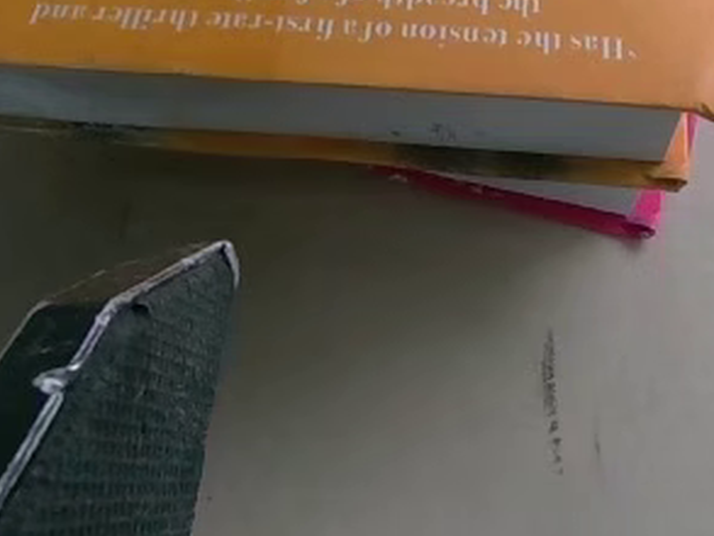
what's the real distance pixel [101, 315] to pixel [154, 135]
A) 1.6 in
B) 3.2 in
B)
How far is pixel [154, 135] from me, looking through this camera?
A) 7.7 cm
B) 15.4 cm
B)
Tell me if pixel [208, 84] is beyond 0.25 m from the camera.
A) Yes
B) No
B)
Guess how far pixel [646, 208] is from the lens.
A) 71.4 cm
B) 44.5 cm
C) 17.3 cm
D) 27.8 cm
C)
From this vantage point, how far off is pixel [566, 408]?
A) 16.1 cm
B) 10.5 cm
A)
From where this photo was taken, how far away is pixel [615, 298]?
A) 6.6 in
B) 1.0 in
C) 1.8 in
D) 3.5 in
A)
